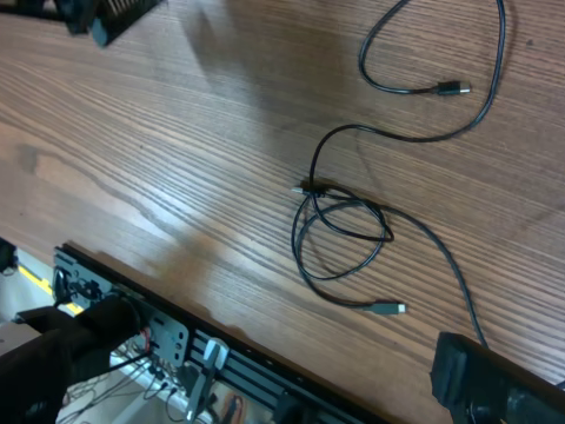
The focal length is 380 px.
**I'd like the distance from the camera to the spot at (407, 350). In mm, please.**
Somewhere near 384 mm.

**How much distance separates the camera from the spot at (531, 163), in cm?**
The camera is 30.3 cm from the spot at (531, 163).

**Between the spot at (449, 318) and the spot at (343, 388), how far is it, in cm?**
About 14.5 cm apart.

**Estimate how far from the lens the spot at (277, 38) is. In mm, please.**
Around 348 mm.

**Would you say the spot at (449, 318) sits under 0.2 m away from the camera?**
No.

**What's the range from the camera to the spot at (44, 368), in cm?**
The spot at (44, 368) sits about 7.9 cm away.

